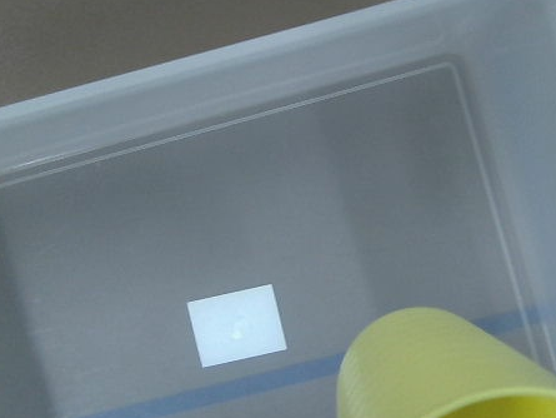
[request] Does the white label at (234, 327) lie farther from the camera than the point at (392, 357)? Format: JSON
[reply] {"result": true}
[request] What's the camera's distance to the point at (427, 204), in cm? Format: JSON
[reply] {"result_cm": 30.0}
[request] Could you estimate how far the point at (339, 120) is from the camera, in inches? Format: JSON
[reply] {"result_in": 11.8}
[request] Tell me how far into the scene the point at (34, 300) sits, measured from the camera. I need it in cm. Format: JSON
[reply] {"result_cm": 31.2}
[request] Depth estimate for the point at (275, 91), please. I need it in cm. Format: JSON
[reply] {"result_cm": 29.8}
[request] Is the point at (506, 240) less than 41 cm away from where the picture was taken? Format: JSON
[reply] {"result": true}
